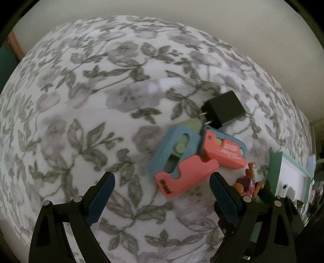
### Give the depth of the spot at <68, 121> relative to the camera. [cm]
Somewhere near 13.7cm.

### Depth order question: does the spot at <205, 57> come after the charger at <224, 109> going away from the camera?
Yes

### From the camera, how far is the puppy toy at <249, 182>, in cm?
Looks like 12.7cm.

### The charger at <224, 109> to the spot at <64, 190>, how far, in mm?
Just about 237mm.

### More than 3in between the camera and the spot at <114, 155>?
Yes

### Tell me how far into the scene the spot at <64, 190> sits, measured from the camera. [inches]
About 4.6in.

